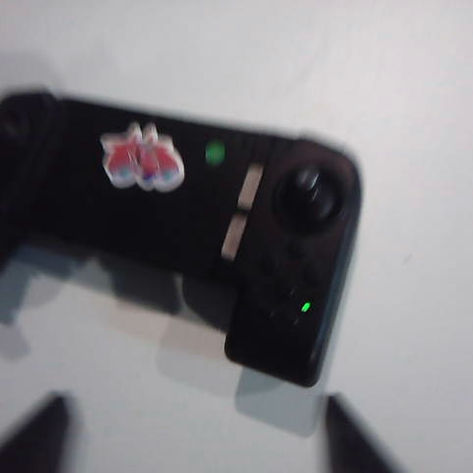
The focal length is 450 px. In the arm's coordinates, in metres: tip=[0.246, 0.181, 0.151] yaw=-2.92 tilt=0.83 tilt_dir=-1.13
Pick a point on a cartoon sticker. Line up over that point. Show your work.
Cartoon sticker: at (144, 160)
Going straight down, the gripper lands at: (273, 384)
Error right in the image ≈ -0.068 m
Error up in the image ≈ 0.107 m
Image right, in the arm's axes = (cos(yaw), sin(yaw)) = (cos(-2.92), sin(-2.92)) = (-0.976, -0.220)
Image up, in the arm's axes = (-sin(yaw), cos(yaw)) = (0.220, -0.976)
Move = error right · image right + error up · image up = -0.068 · (-0.976, -0.220) + 0.107 · (0.220, -0.976) = (0.090, -0.089) m
Goal = tip + move = (0.246, 0.181) + (0.090, -0.089) = (0.336, 0.092) m
Distance to move = √(0.090² + (-0.089)²) = 0.127 m
Lined up to begin with (within 0.02 m)? 0.127 ≥ 0.02, so no
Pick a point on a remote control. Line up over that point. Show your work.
Remote control: at (249, 211)
Going straight down, the gripper lands at: (273, 384)
Error right in the image ≈ -0.012 m
Error up in the image ≈ 0.074 m
Image right, in the arm's axes = (cos(yaw), sin(yaw)) = (cos(-2.92), sin(-2.92)) = (-0.976, -0.220)
Image up, in the arm's axes = (-sin(yaw), cos(yaw)) = (0.220, -0.976)
Move = error right · image right + error up · image up = -0.012 · (-0.976, -0.220) + 0.074 · (0.220, -0.976) = (0.028, -0.070) m
Goal = tip + move = (0.246, 0.181) + (0.028, -0.070) = (0.274, 0.111) m
Distance to move = √(0.028² + (-0.070)²) = 0.075 m
Lined up to begin with (within 0.02 m)? 0.075 ≥ 0.02, so no
